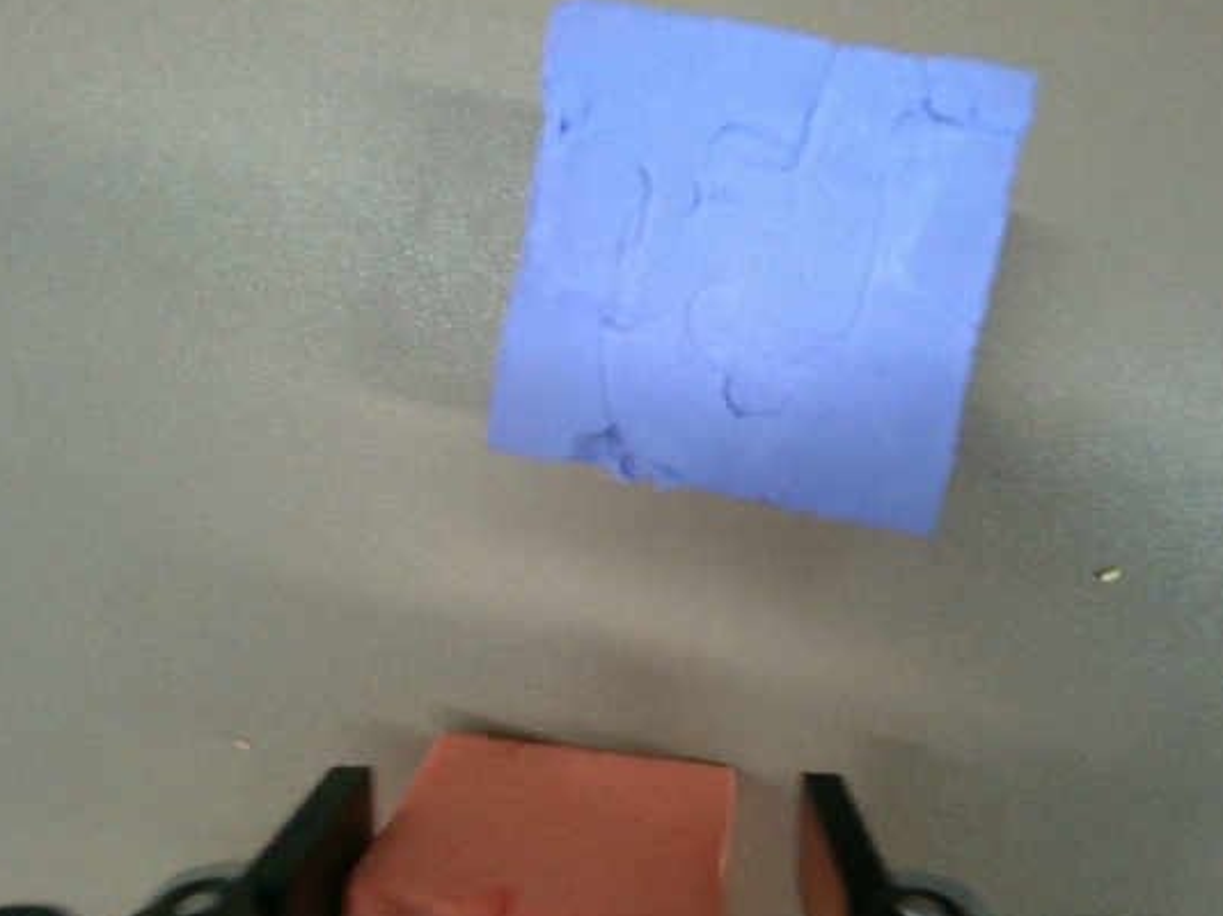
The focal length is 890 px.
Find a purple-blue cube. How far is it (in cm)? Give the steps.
Pixel: (768, 216)
Endpoints: (530, 227), (986, 304)
Apparent size = sqrt((986 - 530)^2 + (304 - 227)^2) = 462 px
True size ≈ 5.9 cm
Depth = focal length * true size / apparent size = 890 * 5.9 / 462 = 11.4 cm
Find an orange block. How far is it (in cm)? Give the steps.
Pixel: (539, 894)
Endpoints: (351, 887), (722, 895)
Apparent size = sqrt((722 - 351)^2 + (895 - 887)^2) = 371 px
True size ≈ 5.9 cm
Depth = focal length * true size / apparent size = 890 * 5.9 / 371 = 14.2 cm
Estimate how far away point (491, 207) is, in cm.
17.2
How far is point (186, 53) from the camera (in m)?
0.171
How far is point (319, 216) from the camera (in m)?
0.174
